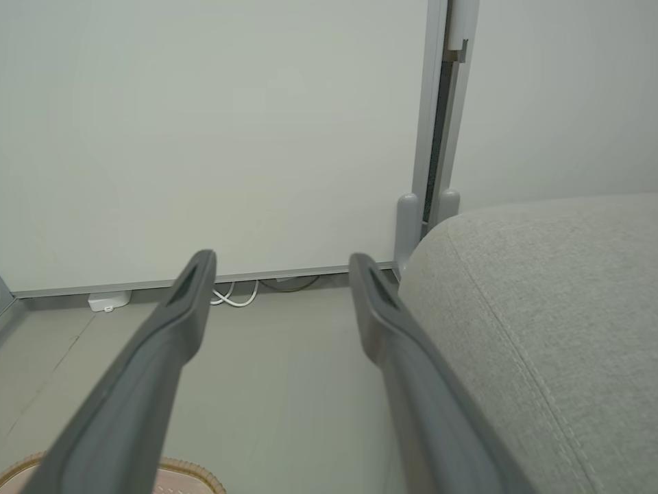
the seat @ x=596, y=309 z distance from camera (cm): 24.9
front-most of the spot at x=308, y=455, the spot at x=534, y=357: spot at x=534, y=357
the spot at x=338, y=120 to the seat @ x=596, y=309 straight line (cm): 46.2
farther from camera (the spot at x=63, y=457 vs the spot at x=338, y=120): spot at x=338, y=120
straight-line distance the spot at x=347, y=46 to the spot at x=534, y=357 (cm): 49.7
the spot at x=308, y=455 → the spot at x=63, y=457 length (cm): 53.5
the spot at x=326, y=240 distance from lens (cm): 72.1
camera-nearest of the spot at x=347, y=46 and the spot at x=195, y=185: spot at x=347, y=46
